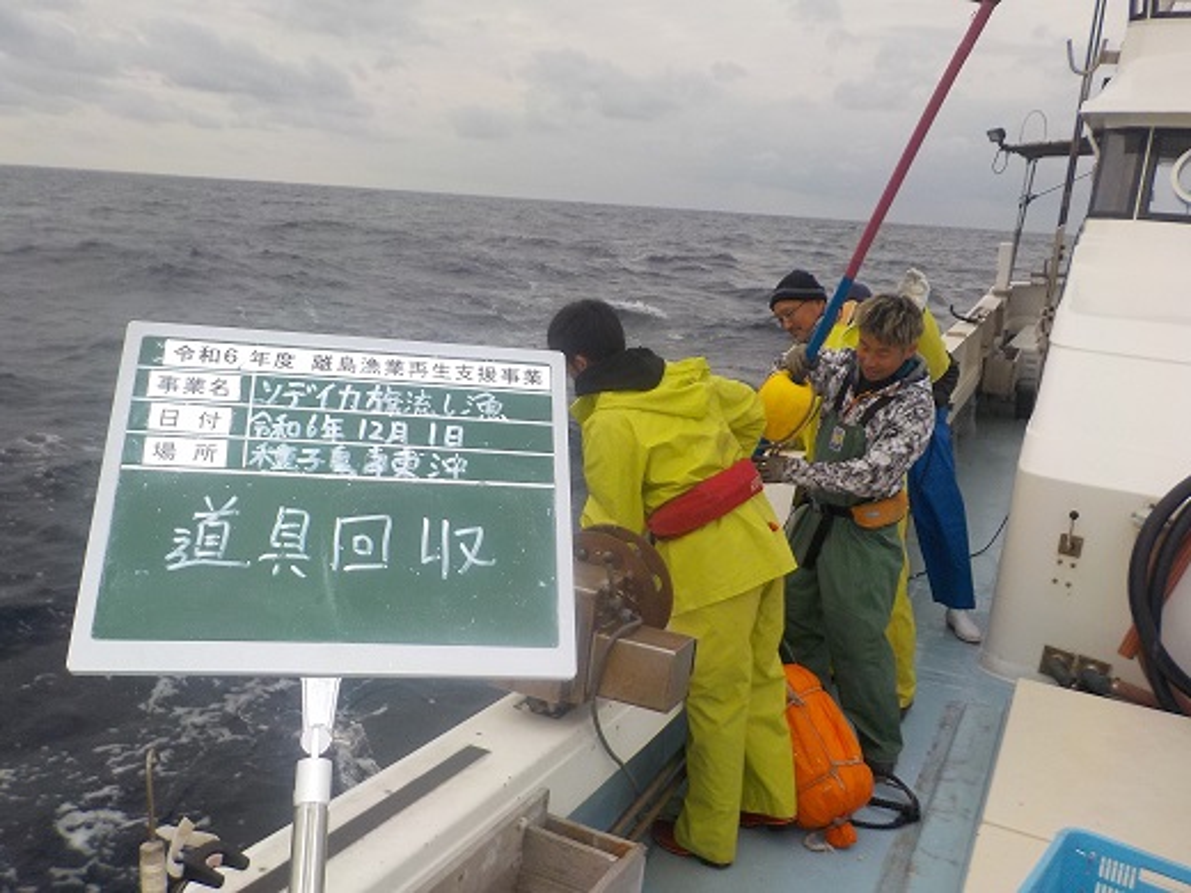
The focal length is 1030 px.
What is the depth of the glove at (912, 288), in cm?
389.8
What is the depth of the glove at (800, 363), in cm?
319.8
